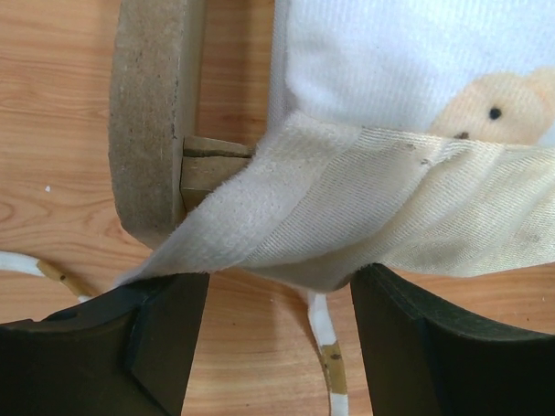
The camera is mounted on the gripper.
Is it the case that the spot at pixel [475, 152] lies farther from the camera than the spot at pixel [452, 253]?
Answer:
No.
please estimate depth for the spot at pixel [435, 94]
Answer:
About 8.6 cm.
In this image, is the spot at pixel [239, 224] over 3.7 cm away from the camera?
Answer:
Yes.
